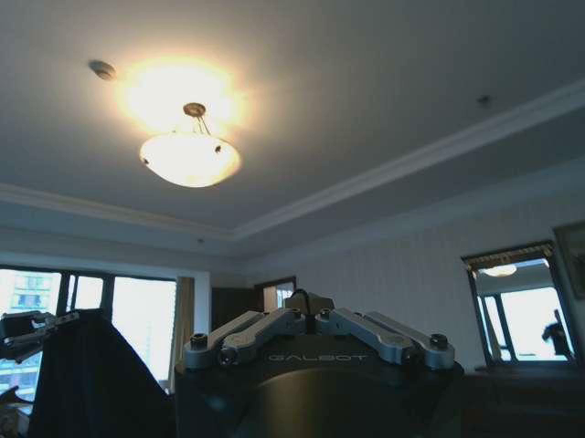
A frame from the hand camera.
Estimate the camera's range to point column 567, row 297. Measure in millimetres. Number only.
2689
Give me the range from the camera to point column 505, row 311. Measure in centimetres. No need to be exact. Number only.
286
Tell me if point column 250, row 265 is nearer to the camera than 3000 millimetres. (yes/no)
No.
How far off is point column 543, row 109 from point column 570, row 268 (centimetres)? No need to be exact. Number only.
128
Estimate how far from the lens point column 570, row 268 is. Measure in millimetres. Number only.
2614
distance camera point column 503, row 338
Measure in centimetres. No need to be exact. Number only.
284
